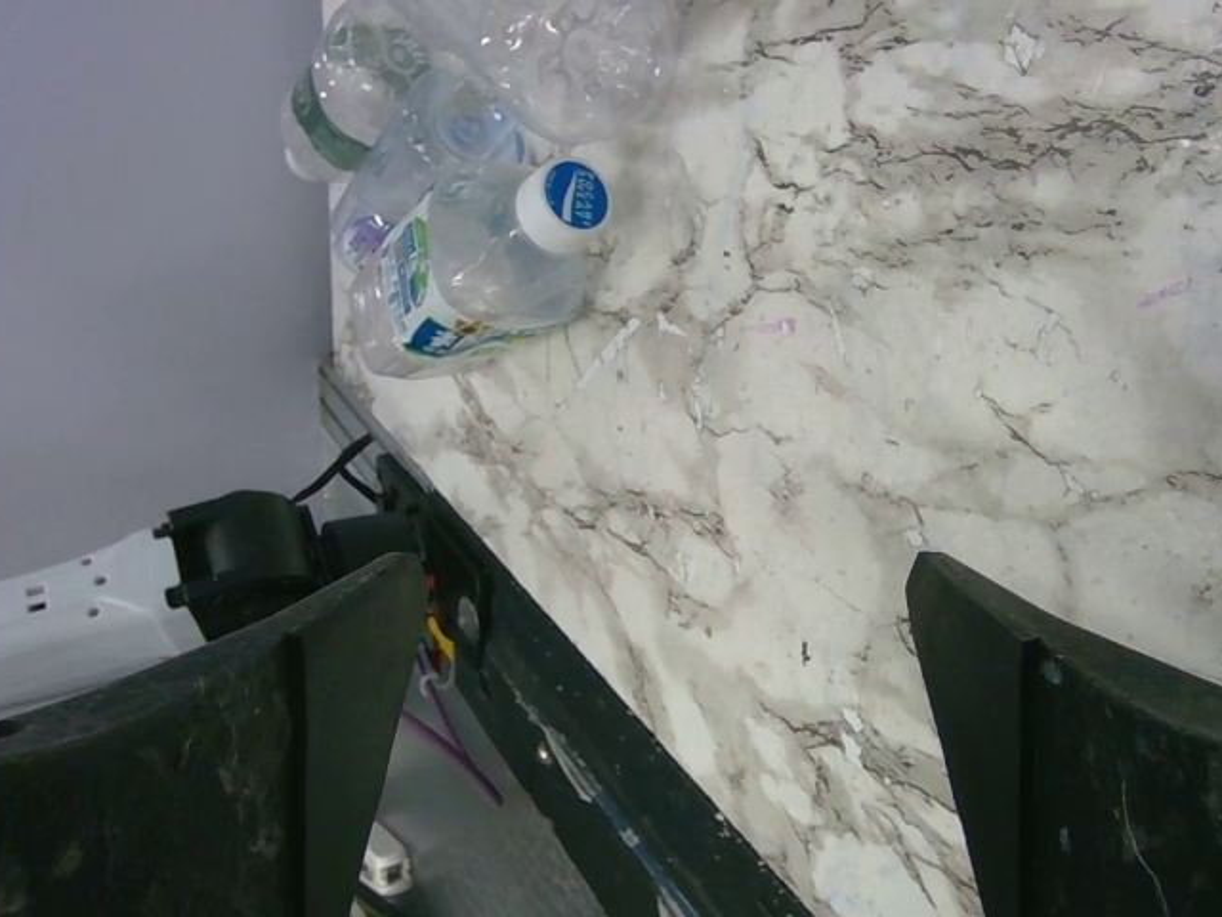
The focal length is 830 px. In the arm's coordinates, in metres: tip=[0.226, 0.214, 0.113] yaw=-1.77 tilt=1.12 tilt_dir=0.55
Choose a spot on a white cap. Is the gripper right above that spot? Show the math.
White cap: pixel (560, 205)
Spot straight below the gripper: (998, 497)
Offset right in the image: about -0.148 m
Offset up in the image: about 0.084 m
Image right, in the arm's axes = (cos(yaw), sin(yaw)) = (cos(-1.77), sin(-1.77)) = (-0.198, -0.980)
Image up, in the arm's axes = (-sin(yaw), cos(yaw)) = (0.980, -0.198)
Move = offset right * image right + offset up * image up = -0.148 * (-0.198, -0.980) + 0.084 * (0.980, -0.198) = (0.112, 0.128) m
New position = tip + move = (0.226, 0.214) + (0.112, 0.128) = (0.338, 0.342) m
Length of the move = sqrt(0.112^2 + 0.128^2) = 0.170 m
Lined up (within 0.02 m)? 0.170 >= 0.02, so no
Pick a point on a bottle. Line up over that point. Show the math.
Bottle: pixel (470, 281)
Spot straight below the gripper: (998, 497)
Offset right in the image: about -0.192 m
Offset up in the image: about 0.060 m
Image right, in the arm's axes = (cos(yaw), sin(yaw)) = (cos(-1.77), sin(-1.77)) = (-0.198, -0.980)
Image up, in the arm's axes = (-sin(yaw), cos(yaw)) = (0.980, -0.198)
Move = offset right * image right + offset up * image up = -0.192 * (-0.198, -0.980) + 0.060 * (0.980, -0.198) = (0.097, 0.176) m
New position = tip + move = (0.226, 0.214) + (0.097, 0.176) = (0.323, 0.390) m
Length of the move = sqrt(0.097^2 + 0.176^2) = 0.201 m
Already lined up (within 0.02 m)? 0.201 >= 0.02, so no
